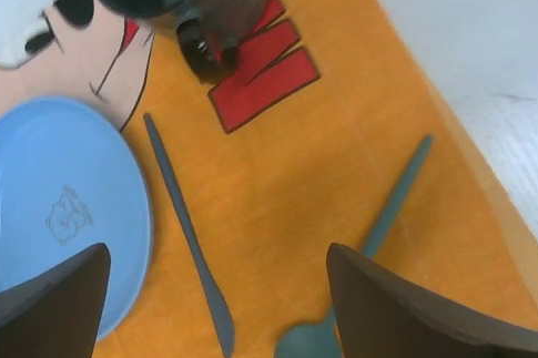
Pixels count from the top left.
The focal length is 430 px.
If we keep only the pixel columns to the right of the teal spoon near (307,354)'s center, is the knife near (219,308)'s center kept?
no
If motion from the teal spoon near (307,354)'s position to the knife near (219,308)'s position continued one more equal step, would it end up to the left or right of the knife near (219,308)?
left
